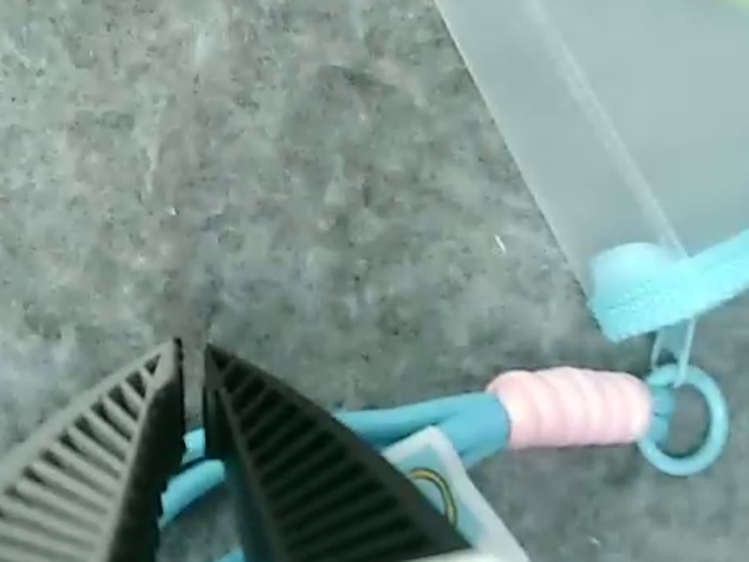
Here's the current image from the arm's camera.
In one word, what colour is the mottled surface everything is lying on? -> Grey
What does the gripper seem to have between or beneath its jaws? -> Blue cord strands
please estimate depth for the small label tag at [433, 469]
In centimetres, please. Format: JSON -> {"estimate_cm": 12.3}
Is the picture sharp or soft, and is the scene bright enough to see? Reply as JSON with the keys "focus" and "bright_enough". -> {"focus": "soft", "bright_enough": true}
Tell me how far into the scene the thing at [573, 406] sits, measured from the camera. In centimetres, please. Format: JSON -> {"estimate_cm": 14.2}
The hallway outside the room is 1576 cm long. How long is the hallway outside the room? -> The hallway outside the room is 1576 cm long.
